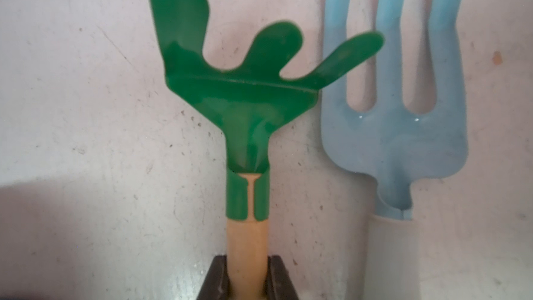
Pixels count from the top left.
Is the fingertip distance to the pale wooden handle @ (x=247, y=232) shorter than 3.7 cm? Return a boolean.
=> True
